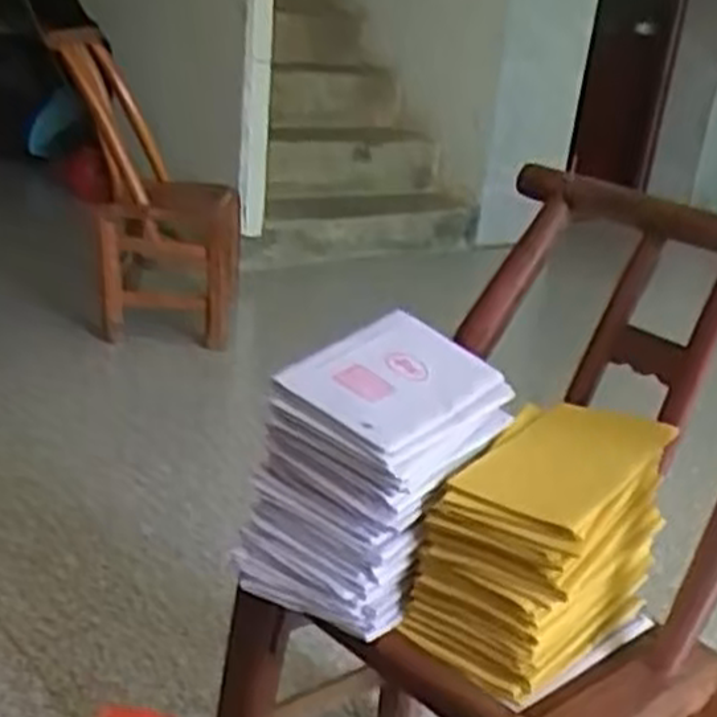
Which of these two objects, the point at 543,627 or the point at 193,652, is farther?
the point at 193,652

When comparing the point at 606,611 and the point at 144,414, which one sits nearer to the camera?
the point at 606,611

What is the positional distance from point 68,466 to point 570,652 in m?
1.153

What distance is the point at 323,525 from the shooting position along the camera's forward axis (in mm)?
851

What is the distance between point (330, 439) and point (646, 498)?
296mm

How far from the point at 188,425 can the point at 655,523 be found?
1.169m

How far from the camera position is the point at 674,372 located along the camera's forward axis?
0.927 metres

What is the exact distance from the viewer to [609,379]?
980 mm

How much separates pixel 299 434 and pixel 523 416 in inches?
9.77

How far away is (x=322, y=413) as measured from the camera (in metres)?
0.809

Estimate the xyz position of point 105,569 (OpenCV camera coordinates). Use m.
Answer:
(-0.371, 0.308, 1.449)

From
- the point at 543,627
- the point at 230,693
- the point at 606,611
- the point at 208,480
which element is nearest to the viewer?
the point at 543,627

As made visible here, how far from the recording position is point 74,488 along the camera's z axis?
167.0 cm

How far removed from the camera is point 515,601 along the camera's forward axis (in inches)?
31.07

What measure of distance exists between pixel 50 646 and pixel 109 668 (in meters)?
0.093

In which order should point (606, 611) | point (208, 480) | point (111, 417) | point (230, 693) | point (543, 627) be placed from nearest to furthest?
1. point (543, 627)
2. point (606, 611)
3. point (230, 693)
4. point (208, 480)
5. point (111, 417)

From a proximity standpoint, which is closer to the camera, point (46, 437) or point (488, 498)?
point (488, 498)

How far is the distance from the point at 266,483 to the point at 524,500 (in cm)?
22.4

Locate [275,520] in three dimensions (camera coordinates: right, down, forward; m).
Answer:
(-0.073, 0.143, 0.879)

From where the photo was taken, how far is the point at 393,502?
0.808 m

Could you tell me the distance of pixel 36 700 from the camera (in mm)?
1153

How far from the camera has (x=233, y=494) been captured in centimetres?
172.2

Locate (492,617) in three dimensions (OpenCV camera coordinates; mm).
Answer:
(110, 211, 803)
